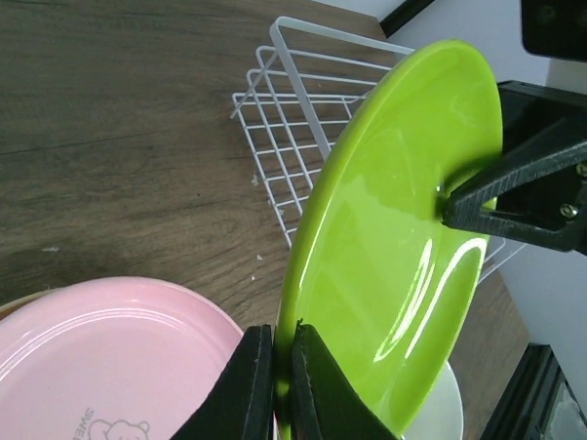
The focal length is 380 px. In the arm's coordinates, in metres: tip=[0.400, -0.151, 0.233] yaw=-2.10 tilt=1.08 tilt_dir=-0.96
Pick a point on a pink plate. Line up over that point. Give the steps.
Pink plate: pixel (115, 357)
Going straight down, the gripper lands at: (87, 387)
Gap right in the image ≈ 0.012 m
Gap up in the image ≈ 0.017 m
Image right, in the arm's axes = (cos(yaw), sin(yaw)) = (cos(-2.10), sin(-2.10)) = (-0.505, -0.863)
Image up, in the arm's axes = (-sin(yaw), cos(yaw)) = (0.863, -0.505)
Move = gap right * image right + gap up * image up = 0.012 * (-0.505, -0.863) + 0.017 * (0.863, -0.505) = (0.009, -0.019) m
New position = tip + move = (0.400, -0.151) + (0.009, -0.019) = (0.409, -0.170) m
Length of the move = sqrt(0.009^2 + (-0.019)^2) = 0.021 m
Lined up before moving (within 0.02 m)? 0.021 >= 0.02, so no
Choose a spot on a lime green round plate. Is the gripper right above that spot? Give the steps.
Lime green round plate: pixel (382, 278)
Going straight down, the gripper lands at: (87, 387)
Gap right in the image ≈ 0.063 m
Gap up in the image ≈ 0.035 m
Image right, in the arm's axes = (cos(yaw), sin(yaw)) = (cos(-2.10), sin(-2.10)) = (-0.505, -0.863)
Image up, in the arm's axes = (-sin(yaw), cos(yaw)) = (0.863, -0.505)
Move = gap right * image right + gap up * image up = 0.063 * (-0.505, -0.863) + 0.035 * (0.863, -0.505) = (-0.002, -0.072) m
New position = tip + move = (0.400, -0.151) + (-0.002, -0.072) = (0.398, -0.223) m
Length of the move = sqrt((-0.002)^2 + (-0.072)^2) = 0.072 m
Lined up (within 0.02 m)? 0.072 >= 0.02, so no
